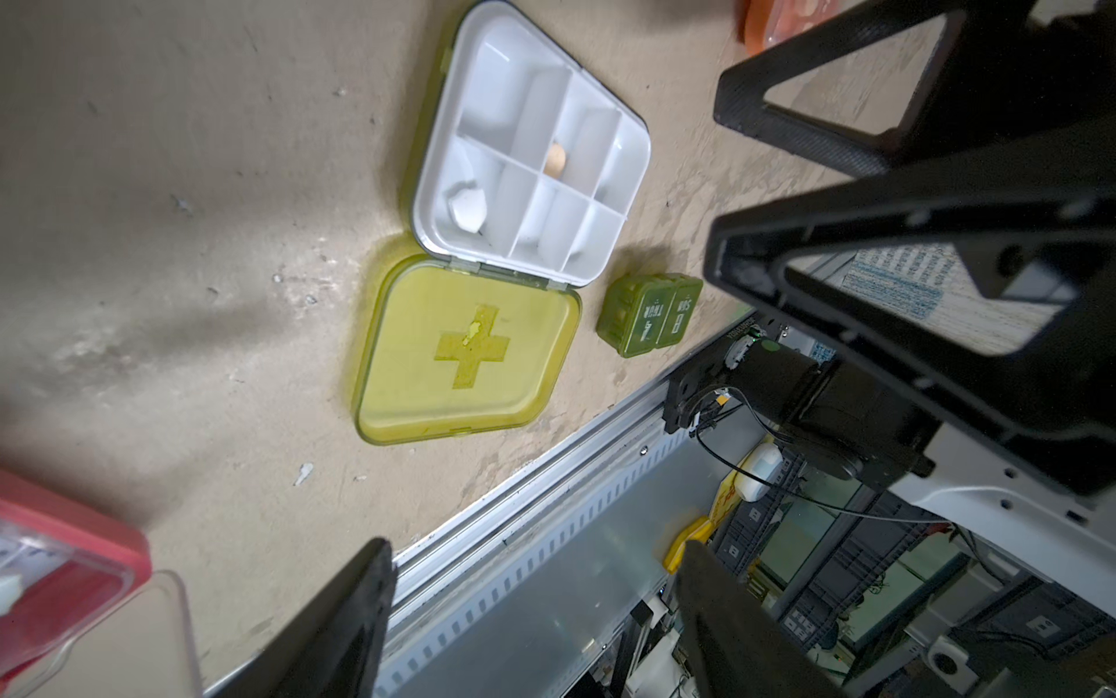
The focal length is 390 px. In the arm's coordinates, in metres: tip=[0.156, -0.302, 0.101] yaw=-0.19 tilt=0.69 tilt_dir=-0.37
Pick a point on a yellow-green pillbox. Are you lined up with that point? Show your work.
Yellow-green pillbox: pixel (519, 181)
Going straight down, the gripper lands at: (406, 384)
Offset right in the picture: about 0.048 m
Offset up in the picture: about 0.063 m
Picture right, in the arm's axes = (cos(yaw), sin(yaw)) = (cos(-0.19), sin(-0.19)) = (0.982, -0.189)
Picture up, in the arm's axes = (-sin(yaw), cos(yaw)) = (0.189, 0.982)
Move = offset right * picture right + offset up * picture up = 0.048 * (0.982, -0.189) + 0.063 * (0.189, 0.982) = (0.059, 0.053) m
Goal = tip + move = (0.156, -0.302) + (0.059, 0.053) = (0.215, -0.249) m
Distance to move = sqrt(0.059^2 + 0.053^2) = 0.079 m
Lined up (within 0.02 m)? 0.079 >= 0.02, so no
